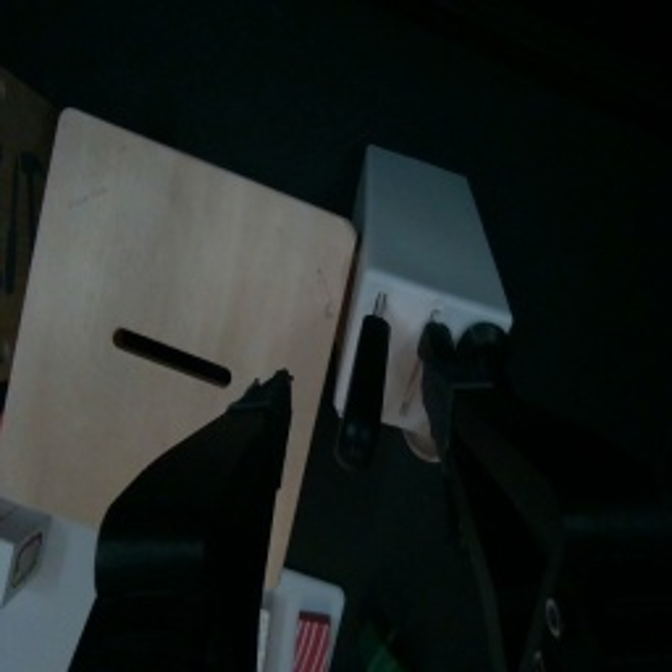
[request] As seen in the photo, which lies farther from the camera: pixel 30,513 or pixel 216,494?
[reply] That's pixel 30,513.
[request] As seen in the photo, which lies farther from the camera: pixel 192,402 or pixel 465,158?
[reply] That's pixel 465,158.
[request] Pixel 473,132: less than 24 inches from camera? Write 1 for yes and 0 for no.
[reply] 1
